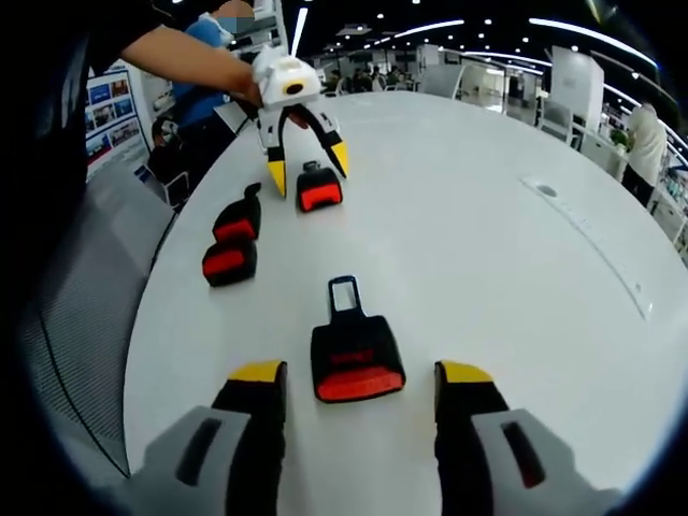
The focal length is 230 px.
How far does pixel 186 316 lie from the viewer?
0.564 feet

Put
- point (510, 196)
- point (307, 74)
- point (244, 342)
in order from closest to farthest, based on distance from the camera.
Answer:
1. point (244, 342)
2. point (307, 74)
3. point (510, 196)

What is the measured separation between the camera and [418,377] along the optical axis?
0.12 m

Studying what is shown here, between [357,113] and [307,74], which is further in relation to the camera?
[357,113]

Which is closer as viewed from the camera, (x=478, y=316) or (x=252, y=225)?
(x=478, y=316)

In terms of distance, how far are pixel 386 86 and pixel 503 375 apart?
6.11m

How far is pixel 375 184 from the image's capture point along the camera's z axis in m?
0.28

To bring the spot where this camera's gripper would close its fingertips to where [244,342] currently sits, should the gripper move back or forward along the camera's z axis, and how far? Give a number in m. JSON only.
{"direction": "forward", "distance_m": 0.025}

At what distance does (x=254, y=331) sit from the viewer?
0.515 ft

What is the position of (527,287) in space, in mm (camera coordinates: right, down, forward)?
(146, 20, 150)

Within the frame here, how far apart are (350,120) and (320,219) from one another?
0.53 meters

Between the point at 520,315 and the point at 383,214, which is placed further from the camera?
the point at 383,214

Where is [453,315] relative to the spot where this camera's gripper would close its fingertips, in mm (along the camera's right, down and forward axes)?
(66, -25, 21)

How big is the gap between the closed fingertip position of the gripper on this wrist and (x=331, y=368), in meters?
0.03

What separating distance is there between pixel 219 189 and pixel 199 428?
427mm

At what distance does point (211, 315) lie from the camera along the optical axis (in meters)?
0.17

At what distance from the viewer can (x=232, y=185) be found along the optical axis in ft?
1.19

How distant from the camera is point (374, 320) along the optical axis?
122mm

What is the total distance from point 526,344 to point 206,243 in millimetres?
347

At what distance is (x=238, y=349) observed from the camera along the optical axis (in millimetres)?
147

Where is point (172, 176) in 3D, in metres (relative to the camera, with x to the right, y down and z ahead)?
(-1.453, -0.693, 1.289)

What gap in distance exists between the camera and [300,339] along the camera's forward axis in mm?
150

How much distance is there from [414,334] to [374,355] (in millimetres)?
48

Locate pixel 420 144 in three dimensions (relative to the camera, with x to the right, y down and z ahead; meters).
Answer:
(0.130, -0.231, 0.385)

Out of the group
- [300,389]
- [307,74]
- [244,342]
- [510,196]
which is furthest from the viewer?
[510,196]

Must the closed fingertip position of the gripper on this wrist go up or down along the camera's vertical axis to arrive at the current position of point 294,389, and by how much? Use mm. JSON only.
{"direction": "down", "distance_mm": 18}

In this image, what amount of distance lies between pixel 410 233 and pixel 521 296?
118 millimetres
